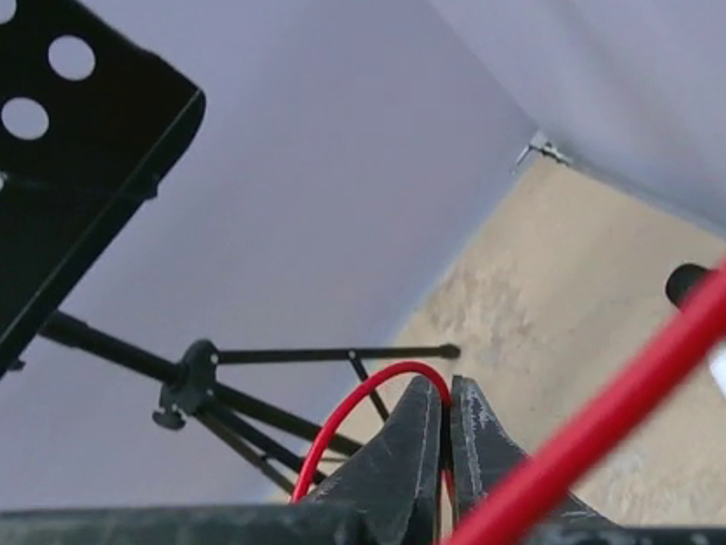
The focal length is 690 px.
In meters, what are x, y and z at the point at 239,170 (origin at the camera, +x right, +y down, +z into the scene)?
(-0.129, -0.108, 0.762)

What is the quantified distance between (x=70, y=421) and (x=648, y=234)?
2.172 feet

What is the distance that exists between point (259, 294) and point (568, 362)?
36.7 centimetres

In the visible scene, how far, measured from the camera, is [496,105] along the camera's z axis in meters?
0.843

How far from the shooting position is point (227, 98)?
28.77 inches

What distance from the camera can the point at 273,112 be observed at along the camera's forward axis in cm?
75.2

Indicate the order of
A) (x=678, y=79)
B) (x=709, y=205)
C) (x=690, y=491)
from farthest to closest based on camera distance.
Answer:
(x=709, y=205) > (x=690, y=491) > (x=678, y=79)

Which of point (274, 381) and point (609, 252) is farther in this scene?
point (274, 381)

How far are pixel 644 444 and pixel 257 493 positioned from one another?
547 mm

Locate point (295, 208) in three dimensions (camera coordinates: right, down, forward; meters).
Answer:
(-0.074, -0.071, 0.801)

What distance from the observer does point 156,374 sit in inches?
21.58

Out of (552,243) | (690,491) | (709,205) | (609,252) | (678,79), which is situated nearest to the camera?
(678,79)

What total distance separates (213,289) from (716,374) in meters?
0.535

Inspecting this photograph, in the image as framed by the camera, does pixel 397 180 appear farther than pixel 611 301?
Yes

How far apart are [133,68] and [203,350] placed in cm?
24.2

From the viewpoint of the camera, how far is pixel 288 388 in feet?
2.918

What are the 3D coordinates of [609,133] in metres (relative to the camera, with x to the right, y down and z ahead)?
(0.251, -0.142, 0.680)

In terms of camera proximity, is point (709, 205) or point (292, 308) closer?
point (709, 205)

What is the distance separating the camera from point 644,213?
0.685 metres

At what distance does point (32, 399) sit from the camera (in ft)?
2.560

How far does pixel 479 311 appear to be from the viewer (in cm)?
78.9

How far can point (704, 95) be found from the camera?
0.464 m

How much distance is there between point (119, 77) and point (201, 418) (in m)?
0.268
